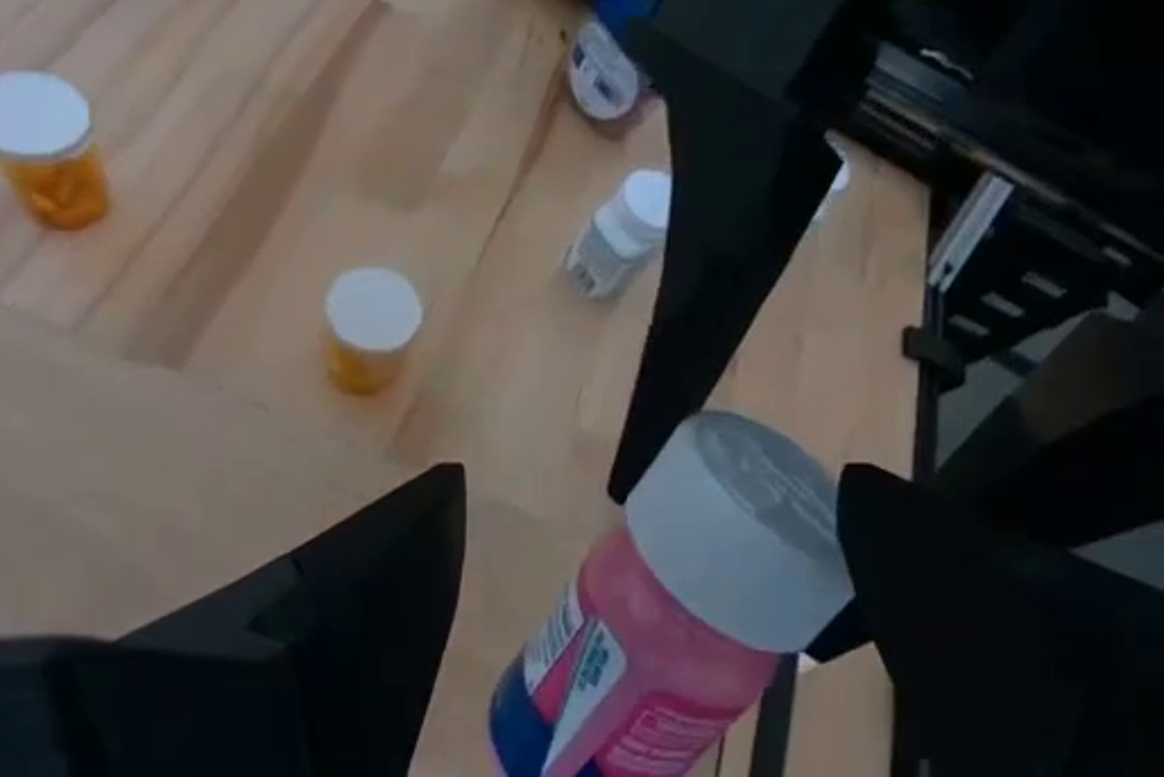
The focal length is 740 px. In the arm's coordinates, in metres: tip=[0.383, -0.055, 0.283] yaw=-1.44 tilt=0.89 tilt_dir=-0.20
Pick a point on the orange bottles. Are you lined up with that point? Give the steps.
Orange bottles: pixel (46, 148)
Going straight down, the gripper lands at: (620, 531)
Gap right in the image: about -0.186 m
Gap up in the image: about 0.202 m
Image right, in the arm's axes = (cos(yaw), sin(yaw)) = (cos(-1.44), sin(-1.44)) = (0.130, -0.991)
Image up, in the arm's axes = (-sin(yaw), cos(yaw)) = (0.991, 0.130)
Move = gap right * image right + gap up * image up = -0.186 * (0.130, -0.991) + 0.202 * (0.991, 0.130) = (0.176, 0.211) m
Target = tip + move = (0.383, -0.055) + (0.176, 0.211) = (0.559, 0.156) m
Distance to move = sqrt(0.176^2 + 0.211^2) = 0.275 m
Lined up (within 0.02 m)? 0.275 >= 0.02, so no
